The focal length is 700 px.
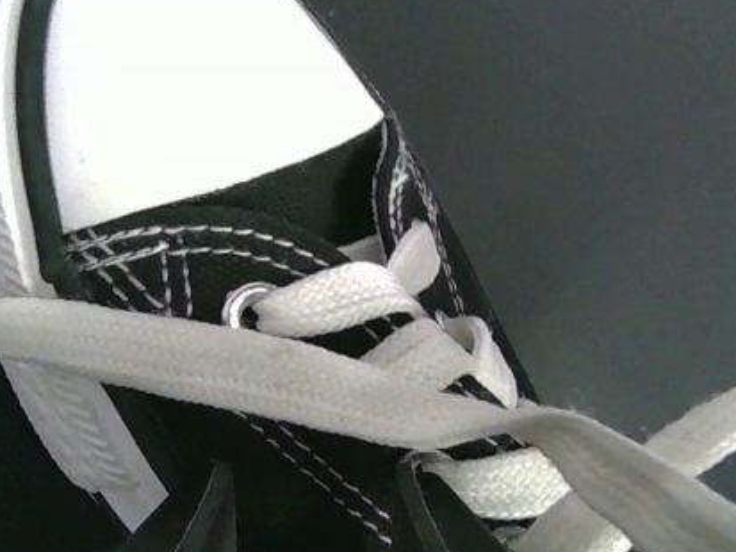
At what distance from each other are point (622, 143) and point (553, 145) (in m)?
0.045

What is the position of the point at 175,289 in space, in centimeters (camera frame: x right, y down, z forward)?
(-2.6, 0.2, 9.4)

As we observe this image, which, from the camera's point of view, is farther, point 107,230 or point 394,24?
point 394,24

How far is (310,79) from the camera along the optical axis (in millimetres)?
119

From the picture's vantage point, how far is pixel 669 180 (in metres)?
0.278

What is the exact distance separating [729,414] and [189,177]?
8.0 cm

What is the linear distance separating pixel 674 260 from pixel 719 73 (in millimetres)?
127

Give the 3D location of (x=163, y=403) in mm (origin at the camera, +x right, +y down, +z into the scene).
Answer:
(-28, 18, 94)

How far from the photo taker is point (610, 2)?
28.3 cm

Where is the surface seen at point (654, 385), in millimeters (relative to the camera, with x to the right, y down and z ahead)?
(92, 35, 235)

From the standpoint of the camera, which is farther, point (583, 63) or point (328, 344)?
point (583, 63)

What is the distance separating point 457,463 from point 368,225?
4.3 cm

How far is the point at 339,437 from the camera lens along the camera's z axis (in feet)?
0.320

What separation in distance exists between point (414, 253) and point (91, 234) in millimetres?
52

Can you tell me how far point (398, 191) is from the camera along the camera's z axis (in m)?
0.123

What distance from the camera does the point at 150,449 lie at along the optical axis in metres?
0.094

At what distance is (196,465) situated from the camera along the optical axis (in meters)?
0.096

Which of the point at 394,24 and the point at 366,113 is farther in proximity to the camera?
the point at 394,24

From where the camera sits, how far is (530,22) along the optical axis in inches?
9.42

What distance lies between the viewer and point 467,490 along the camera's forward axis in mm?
99

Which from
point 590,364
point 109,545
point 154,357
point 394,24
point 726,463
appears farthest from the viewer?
point 726,463

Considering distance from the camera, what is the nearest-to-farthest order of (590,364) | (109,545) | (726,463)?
(109,545) < (590,364) < (726,463)

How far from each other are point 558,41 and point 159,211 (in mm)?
194
